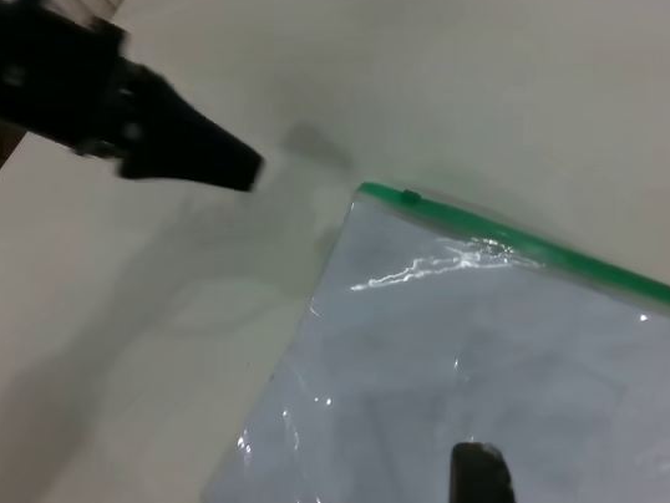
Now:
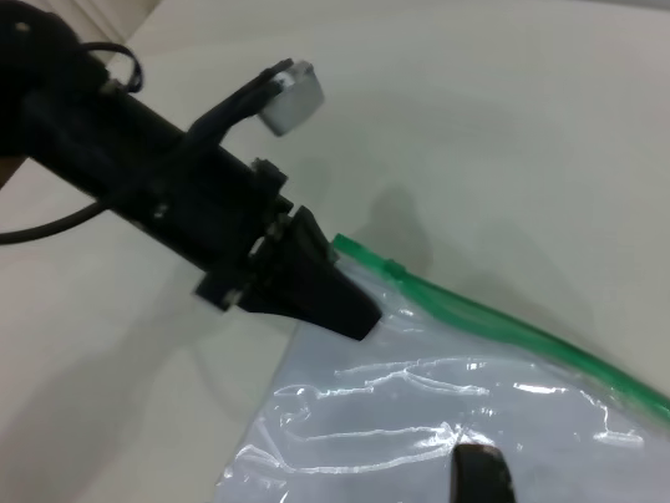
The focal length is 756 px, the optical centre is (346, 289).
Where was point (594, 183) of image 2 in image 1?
[595, 90]
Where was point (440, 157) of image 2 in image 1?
[443, 81]
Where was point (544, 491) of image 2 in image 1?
[559, 379]
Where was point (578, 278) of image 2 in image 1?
[583, 181]
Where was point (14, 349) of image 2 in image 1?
[40, 301]
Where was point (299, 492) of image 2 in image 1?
[324, 404]
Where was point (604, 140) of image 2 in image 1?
[603, 48]
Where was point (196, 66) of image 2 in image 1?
[197, 18]
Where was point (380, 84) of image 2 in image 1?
[380, 17]
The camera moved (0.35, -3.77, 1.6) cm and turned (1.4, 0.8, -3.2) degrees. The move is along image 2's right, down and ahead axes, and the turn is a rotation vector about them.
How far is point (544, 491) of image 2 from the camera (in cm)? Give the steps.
Match in image 1: (559, 379)
Lens distortion: small
Corrected for the turn = (559, 379) rotated by (-1.4, -0.8, 3.2) degrees = (542, 409)
Parallax in y = 409 - 491 = -82 px
Pixels from centre = 409 - 289 = 120 px
Depth = (focal length * move down - pixels from centre * move ahead) / parallax = (756 * (-3.77) - 120 * 1.6) / (-82) = (-2850.12 - 192) / (-82) = -3042.12 / (-82) = 37.1 cm
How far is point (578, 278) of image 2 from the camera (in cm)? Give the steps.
Match in image 1: (583, 181)
Lens distortion: small
Corrected for the turn = (583, 181) rotated by (-1.4, -0.8, 3.2) degrees = (576, 213)
Parallax in y = 213 - 278 = -65 px
Pixels from centre = 213 - 289 = -76 px
Depth = (focal length * move down - pixels from centre * move ahead) / parallax = (756 * (-3.77) - (-76) * 1.6) / (-65) = (-2850.12 - (-121.6)) / (-65) = -2728.52 / (-65) = 42.0 cm
